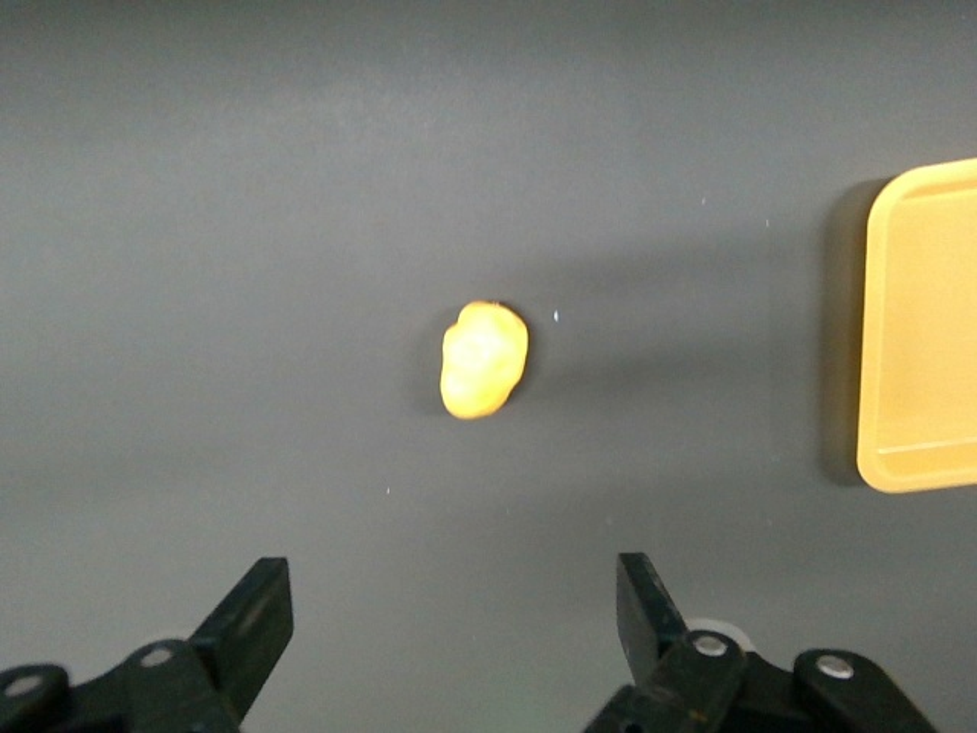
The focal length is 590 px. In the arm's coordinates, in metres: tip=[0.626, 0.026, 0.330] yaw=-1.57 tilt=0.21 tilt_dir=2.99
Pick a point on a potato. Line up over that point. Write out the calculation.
Potato: pixel (483, 361)
Going straight down, the gripper lands at: (491, 343)
Offset right in the image ≈ -0.006 m
Offset up in the image ≈ -0.012 m
Image right, in the arm's axes = (cos(yaw), sin(yaw)) = (cos(-1.57), sin(-1.57)) = (0.001, -1.000)
Image up, in the arm's axes = (-sin(yaw), cos(yaw)) = (1.000, 0.001)
Move = offset right * image right + offset up * image up = -0.006 * (0.001, -1.000) + (-0.012) * (1.000, 0.001) = (-0.012, 0.006) m
Goal = tip + move = (0.626, 0.026) + (-0.012, 0.006) = (0.614, 0.032) m
Length of the move = sqrt((-0.012)^2 + 0.006^2) = 0.013 m
Lined up to begin with (within 0.02 m)? 0.013 < 0.02, so yes
